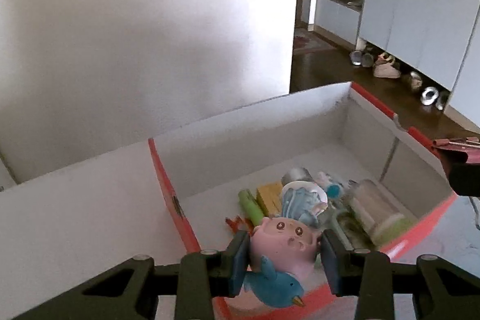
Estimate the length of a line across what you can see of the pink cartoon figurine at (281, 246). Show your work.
Actual size ≈ 3.1 cm
Opposite edges: (251, 240), (316, 254)
Size in the image = √((316 − 251)² + (254 − 240)²) = 66 px
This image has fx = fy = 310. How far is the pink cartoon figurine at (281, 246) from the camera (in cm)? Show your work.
Depth = focal length × actual size / size in the image = 310 × 3.1 / 66 = 14.6 cm
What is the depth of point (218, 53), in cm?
112.7
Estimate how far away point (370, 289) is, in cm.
7.7
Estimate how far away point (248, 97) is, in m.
1.346
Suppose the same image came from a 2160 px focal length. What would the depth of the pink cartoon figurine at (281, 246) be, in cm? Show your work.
Depth = focal length × actual size / size in the image = 2160 × 3.1 / 66 = 101.5 cm
